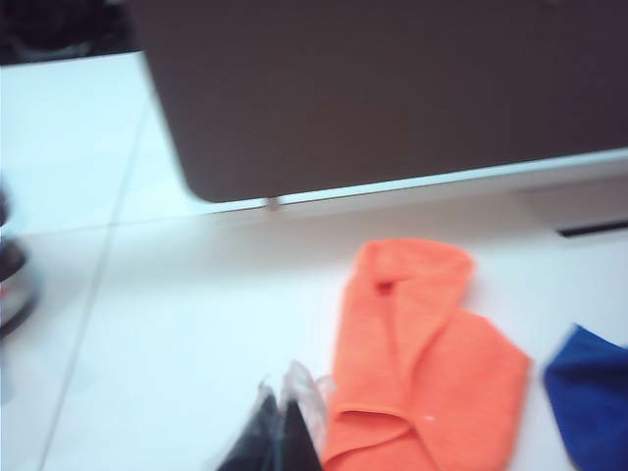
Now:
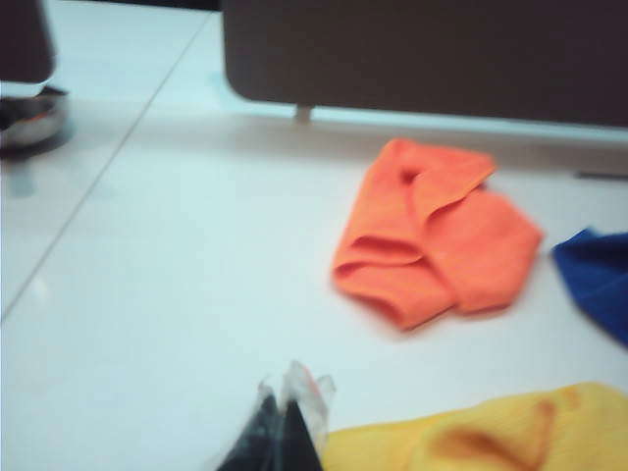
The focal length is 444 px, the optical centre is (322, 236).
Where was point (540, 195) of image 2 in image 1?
[527, 277]
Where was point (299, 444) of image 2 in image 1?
on the gripper
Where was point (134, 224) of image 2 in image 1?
[116, 423]
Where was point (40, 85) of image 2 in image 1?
[0, 223]
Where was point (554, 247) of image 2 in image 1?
[545, 368]
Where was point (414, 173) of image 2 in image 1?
[393, 282]
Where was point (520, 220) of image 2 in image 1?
[506, 350]
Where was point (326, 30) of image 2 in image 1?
[280, 128]
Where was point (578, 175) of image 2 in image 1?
[566, 232]
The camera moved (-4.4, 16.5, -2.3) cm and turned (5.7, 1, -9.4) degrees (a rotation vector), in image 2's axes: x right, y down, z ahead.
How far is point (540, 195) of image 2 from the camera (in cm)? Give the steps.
Same point in image 1: (527, 277)
Lens distortion: small
Without the rotation = (527, 277) rotated by (-5.7, -1, 9.4) degrees = (508, 354)
Parallax in y = 354 − 195 = 159 px
Pixels from centre = 354 − 236 = 118 px
Depth = (focal length × move down − pixels from centre × move ahead) / parallax = (444 × 16.5 − 118 × (-2.3)) / 159 = (7326 − (-271.4)) / 159 = 7597.4 / 159 = 47.8 cm
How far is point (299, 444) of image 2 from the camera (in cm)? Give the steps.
Same point in image 1: it moves with the camera, so can't triangulate
Estimated depth ≈ 8.1 cm
